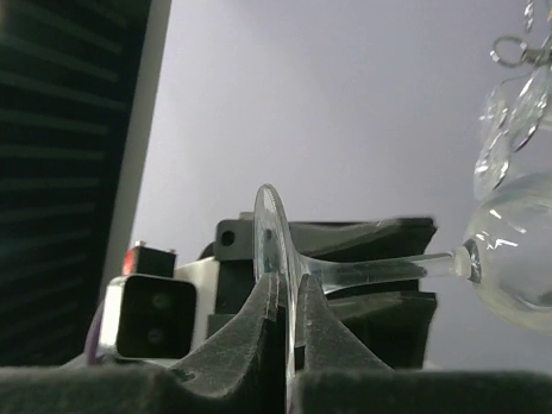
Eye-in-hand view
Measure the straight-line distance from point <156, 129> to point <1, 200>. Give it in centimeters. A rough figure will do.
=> 175cm.
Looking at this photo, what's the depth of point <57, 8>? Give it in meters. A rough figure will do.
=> 2.28m.
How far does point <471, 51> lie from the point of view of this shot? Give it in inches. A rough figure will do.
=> 31in.
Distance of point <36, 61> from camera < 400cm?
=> Yes.
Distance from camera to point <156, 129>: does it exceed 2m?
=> No.
